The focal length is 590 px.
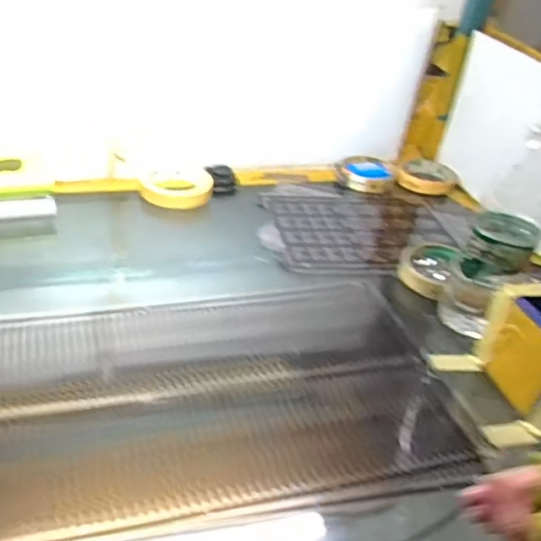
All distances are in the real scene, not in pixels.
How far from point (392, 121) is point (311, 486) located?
0.67 meters

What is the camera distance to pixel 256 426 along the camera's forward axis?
56.2 cm

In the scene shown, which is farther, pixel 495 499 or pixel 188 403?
pixel 188 403

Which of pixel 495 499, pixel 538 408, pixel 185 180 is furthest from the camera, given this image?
pixel 185 180

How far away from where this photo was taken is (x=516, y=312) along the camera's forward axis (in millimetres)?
559

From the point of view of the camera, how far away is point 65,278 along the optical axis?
0.90m

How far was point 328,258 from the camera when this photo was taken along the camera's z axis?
73.0 centimetres

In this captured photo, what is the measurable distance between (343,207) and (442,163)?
26.6 cm

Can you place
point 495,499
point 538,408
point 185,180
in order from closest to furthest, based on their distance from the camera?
point 495,499, point 538,408, point 185,180

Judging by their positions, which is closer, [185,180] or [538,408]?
[538,408]

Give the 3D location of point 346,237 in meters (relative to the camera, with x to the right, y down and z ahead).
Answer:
(0.093, -0.041, 0.785)

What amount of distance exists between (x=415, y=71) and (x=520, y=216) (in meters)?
0.41

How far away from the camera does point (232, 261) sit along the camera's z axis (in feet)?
3.03

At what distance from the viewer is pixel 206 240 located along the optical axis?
90.6 centimetres

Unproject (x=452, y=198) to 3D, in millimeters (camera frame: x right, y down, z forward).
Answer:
(270, -107, 942)

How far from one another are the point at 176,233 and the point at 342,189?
0.27 metres

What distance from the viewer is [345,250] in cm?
75.7

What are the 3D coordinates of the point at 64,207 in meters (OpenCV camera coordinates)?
(-0.301, -0.090, 0.836)

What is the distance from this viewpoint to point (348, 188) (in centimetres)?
92.8

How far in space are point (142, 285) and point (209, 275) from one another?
0.358 feet

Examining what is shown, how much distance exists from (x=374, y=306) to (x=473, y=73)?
0.46 metres

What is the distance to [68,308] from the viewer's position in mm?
921

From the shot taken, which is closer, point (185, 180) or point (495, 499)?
point (495, 499)
